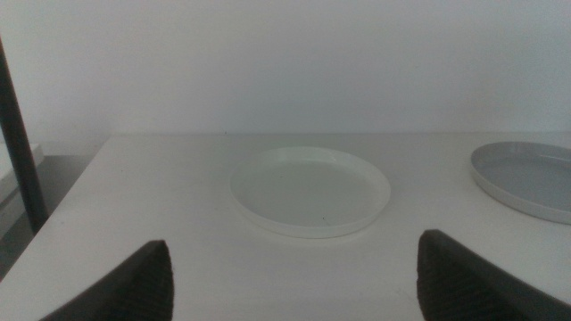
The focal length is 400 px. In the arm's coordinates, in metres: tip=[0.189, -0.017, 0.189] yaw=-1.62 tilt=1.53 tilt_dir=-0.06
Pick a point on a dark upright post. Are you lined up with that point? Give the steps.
Dark upright post: pixel (19, 142)
Where the gripper would land if lowered vertically: below the picture
Gap right in the picture: about -0.258 m
Gap up in the picture: about 0.277 m
Picture right, in the arm's axes = (cos(yaw), sin(yaw)) = (cos(-1.62), sin(-1.62)) = (-0.049, -0.999)
Picture up, in the arm's axes = (-sin(yaw), cos(yaw)) = (0.999, -0.049)
Move = gap right * picture right + gap up * picture up = -0.258 * (-0.049, -0.999) + 0.277 * (0.999, -0.049) = (0.289, 0.244) m
Goal = tip + move = (0.189, -0.017) + (0.289, 0.244) = (0.478, 0.227) m
Distance to move = sqrt(0.289^2 + 0.244^2) = 0.378 m
Lined up (within 0.02 m)? 0.378 >= 0.02, so no
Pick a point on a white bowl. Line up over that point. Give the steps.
White bowl: pixel (310, 189)
Where the gripper would land if lowered vertically: below the picture
Gap right in the picture: about 0.037 m
Gap up in the picture: about 0.332 m
Picture right, in the arm's axes = (cos(yaw), sin(yaw)) = (cos(-1.62), sin(-1.62)) = (-0.049, -0.999)
Picture up, in the arm's axes = (-sin(yaw), cos(yaw)) = (0.999, -0.049)
Move = gap right * picture right + gap up * picture up = 0.037 * (-0.049, -0.999) + 0.332 * (0.999, -0.049) = (0.330, -0.053) m
Goal = tip + move = (0.189, -0.017) + (0.330, -0.053) = (0.519, -0.070) m
Distance to move = sqrt(0.330^2 + (-0.053)^2) = 0.334 m
Lined up already (within 0.02 m)? 0.334 >= 0.02, so no
